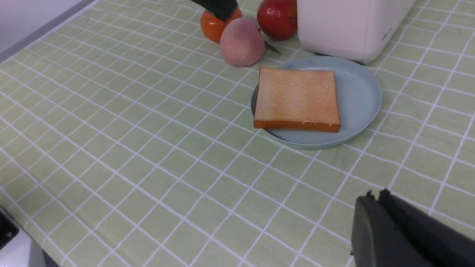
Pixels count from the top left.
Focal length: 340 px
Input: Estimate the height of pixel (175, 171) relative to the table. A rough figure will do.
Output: 0 millimetres
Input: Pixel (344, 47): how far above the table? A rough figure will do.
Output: 45 millimetres
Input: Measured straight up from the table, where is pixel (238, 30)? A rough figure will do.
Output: 70 millimetres
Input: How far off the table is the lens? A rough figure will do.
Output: 362 millimetres
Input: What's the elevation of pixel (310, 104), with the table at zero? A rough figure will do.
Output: 30 millimetres
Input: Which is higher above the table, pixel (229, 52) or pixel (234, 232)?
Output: pixel (229, 52)
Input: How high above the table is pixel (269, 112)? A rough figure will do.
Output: 36 millimetres
